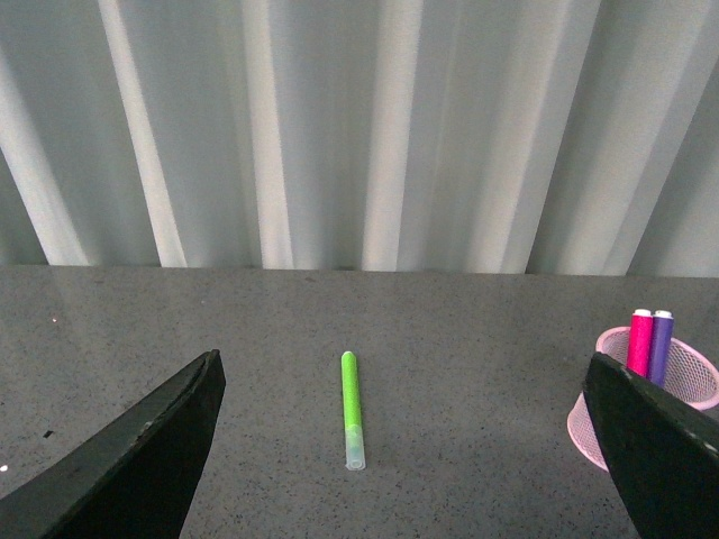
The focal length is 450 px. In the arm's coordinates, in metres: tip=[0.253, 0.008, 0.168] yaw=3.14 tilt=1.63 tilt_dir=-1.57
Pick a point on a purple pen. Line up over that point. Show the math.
Purple pen: pixel (662, 345)
Spot straight below the gripper: below the image
Error right in the image ≈ 0.243 m
Error up in the image ≈ 0.214 m
Image right, in the arm's axes = (cos(yaw), sin(yaw)) = (cos(3.14), sin(3.14)) = (-1.000, 0.002)
Image up, in the arm's axes = (-sin(yaw), cos(yaw)) = (-0.002, -1.000)
Move = error right × image right + error up × image up = 0.243 × (-1.000, 0.002) + 0.214 × (-0.002, -1.000) = (-0.243, -0.214) m
New position = tip + move = (0.253, 0.008) + (-0.243, -0.214) = (0.010, -0.206) m
Distance to move = √((-0.243)² + (-0.214)²) = 0.324 m
Lined up already (within 0.02 m)? 0.324 ≥ 0.02, so no
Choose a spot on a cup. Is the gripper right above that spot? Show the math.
Cup: pixel (694, 380)
Spot straight below the gripper: below the image
Error right in the image ≈ 0.282 m
Error up in the image ≈ 0.213 m
Image right, in the arm's axes = (cos(yaw), sin(yaw)) = (cos(3.14), sin(3.14)) = (-1.000, 0.002)
Image up, in the arm's axes = (-sin(yaw), cos(yaw)) = (-0.002, -1.000)
Move = error right × image right + error up × image up = 0.282 × (-1.000, 0.002) + 0.213 × (-0.002, -1.000) = (-0.282, -0.212) m
New position = tip + move = (0.253, 0.008) + (-0.282, -0.212) = (-0.029, -0.204) m
Distance to move = √((-0.282)² + (-0.212)²) = 0.353 m
Lined up (within 0.02 m)? 0.353 ≥ 0.02, so no
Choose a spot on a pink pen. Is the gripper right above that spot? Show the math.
Pink pen: pixel (639, 340)
Spot straight below the gripper: below the image
Error right in the image ≈ 0.230 m
Error up in the image ≈ 0.223 m
Image right, in the arm's axes = (cos(yaw), sin(yaw)) = (cos(3.14), sin(3.14)) = (-1.000, 0.002)
Image up, in the arm's axes = (-sin(yaw), cos(yaw)) = (-0.002, -1.000)
Move = error right × image right + error up × image up = 0.230 × (-1.000, 0.002) + 0.223 × (-0.002, -1.000) = (-0.230, -0.223) m
New position = tip + move = (0.253, 0.008) + (-0.230, -0.223) = (0.023, -0.215) m
Distance to move = √((-0.230)² + (-0.223)²) = 0.320 m
Lined up (within 0.02 m)? 0.320 ≥ 0.02, so no
